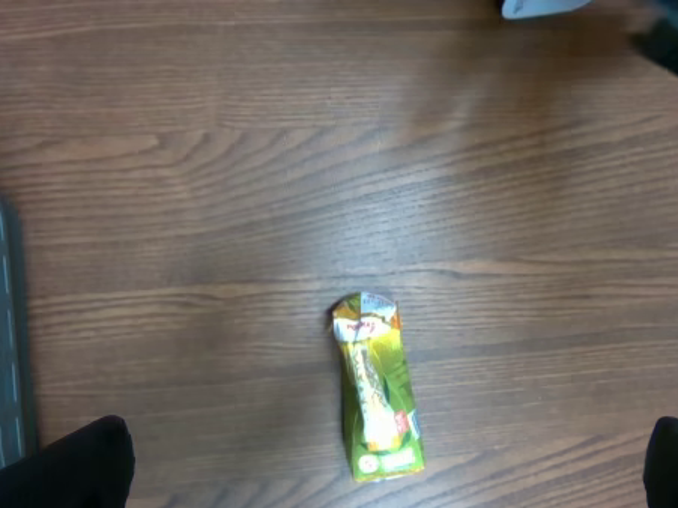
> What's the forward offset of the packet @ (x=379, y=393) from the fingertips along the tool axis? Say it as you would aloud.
twenty-one centimetres
